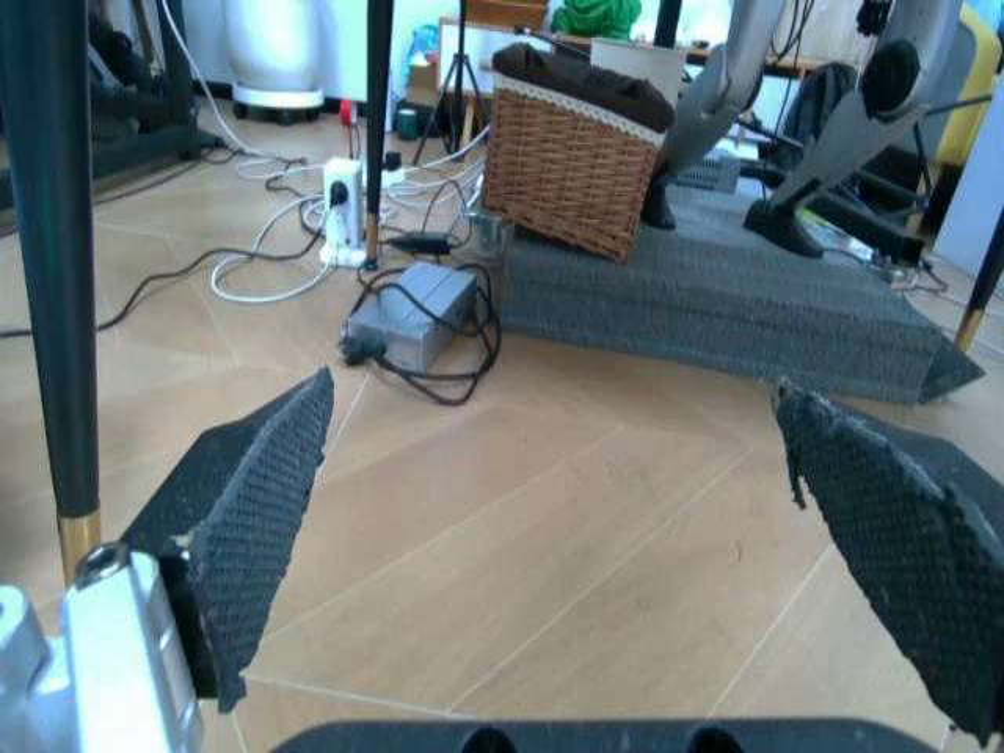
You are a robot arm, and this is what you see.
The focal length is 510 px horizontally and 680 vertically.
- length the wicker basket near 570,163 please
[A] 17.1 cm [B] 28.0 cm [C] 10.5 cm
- B
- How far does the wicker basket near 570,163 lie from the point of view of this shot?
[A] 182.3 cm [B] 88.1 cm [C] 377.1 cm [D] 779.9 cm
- B
